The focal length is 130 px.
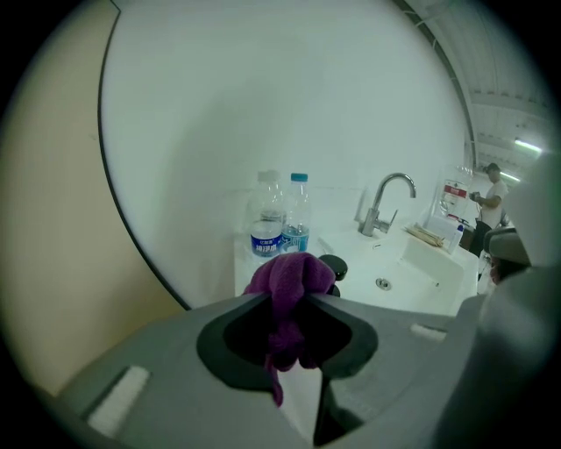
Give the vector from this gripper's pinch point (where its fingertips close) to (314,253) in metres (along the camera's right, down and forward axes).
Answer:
(0.093, 0.037, 0.291)

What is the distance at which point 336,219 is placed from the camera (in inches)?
19.49

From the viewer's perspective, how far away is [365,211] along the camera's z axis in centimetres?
53.2

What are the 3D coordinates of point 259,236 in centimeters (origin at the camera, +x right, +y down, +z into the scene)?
(-4.1, 2.2, 24.8)

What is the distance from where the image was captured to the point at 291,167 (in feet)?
1.21

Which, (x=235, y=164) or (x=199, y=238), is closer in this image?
(x=235, y=164)

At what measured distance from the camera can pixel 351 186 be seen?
0.46 meters

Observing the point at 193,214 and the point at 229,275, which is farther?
the point at 229,275

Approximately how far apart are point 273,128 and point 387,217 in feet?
2.24

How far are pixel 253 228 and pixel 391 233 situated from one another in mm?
641

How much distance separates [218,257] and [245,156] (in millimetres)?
324

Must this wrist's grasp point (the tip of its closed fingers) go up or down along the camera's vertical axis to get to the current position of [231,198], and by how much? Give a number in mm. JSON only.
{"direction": "up", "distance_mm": 127}

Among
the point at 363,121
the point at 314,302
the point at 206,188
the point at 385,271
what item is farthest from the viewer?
the point at 385,271

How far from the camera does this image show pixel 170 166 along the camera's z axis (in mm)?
266

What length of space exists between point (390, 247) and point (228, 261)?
67.8 centimetres

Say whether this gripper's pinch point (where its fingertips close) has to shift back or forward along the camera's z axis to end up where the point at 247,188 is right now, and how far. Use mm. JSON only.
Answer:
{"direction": "forward", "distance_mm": 248}

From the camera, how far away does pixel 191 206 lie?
0.33 metres

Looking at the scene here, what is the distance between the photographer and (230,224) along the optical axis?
38.0cm

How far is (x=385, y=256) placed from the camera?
49.0 cm

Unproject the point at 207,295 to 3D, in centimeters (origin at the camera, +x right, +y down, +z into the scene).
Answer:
(-29.5, 27.9, 44.8)

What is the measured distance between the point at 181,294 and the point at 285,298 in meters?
0.55

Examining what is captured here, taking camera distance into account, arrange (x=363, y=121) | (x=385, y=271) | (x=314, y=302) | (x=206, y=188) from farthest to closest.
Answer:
(x=385, y=271) > (x=363, y=121) > (x=206, y=188) > (x=314, y=302)

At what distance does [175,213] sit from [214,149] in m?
0.21

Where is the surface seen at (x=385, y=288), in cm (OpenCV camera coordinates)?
(39.8, 24.7, 40.2)

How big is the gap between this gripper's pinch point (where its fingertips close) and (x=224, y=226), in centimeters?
32.6

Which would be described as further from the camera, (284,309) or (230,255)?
(230,255)

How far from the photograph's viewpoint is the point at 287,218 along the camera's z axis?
272 mm
